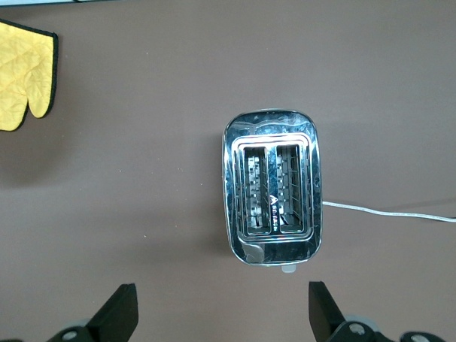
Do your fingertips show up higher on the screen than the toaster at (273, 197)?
no

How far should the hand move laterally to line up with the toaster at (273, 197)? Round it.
right by 6 cm

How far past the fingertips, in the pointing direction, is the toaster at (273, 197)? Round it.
30 cm

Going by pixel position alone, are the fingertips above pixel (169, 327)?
yes

